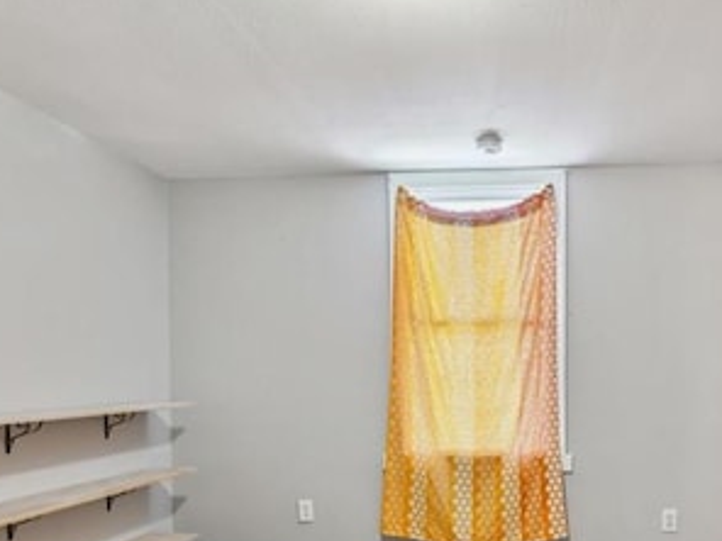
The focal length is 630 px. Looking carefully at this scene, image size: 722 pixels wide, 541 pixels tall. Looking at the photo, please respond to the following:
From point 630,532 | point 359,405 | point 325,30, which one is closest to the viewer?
point 325,30

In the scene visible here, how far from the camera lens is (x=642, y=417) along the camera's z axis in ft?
10.3

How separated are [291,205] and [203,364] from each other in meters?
1.07

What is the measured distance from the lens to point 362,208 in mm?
3745

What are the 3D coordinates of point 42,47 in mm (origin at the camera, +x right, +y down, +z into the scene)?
(-1053, -740, 2523)

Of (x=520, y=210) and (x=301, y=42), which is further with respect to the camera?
(x=520, y=210)

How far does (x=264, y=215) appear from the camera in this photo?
12.8 ft

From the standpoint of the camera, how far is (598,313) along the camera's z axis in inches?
129

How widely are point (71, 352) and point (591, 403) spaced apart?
2.59 metres

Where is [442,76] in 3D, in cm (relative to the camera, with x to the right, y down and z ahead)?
(34, -72, 247)

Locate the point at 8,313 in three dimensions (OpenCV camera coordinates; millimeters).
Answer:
(-1391, 205, 2857)

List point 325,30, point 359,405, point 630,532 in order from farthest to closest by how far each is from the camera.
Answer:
1. point 359,405
2. point 630,532
3. point 325,30

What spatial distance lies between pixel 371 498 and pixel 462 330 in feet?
3.60

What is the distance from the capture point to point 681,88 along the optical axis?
2.40 metres

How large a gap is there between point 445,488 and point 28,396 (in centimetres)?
200

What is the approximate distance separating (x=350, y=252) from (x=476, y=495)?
1.56 m

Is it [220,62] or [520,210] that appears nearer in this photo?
[220,62]

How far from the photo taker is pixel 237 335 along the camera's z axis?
3.85 meters

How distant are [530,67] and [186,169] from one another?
7.16ft

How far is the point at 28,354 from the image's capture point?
2922mm

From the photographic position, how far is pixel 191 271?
397 cm

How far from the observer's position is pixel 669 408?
3091 millimetres
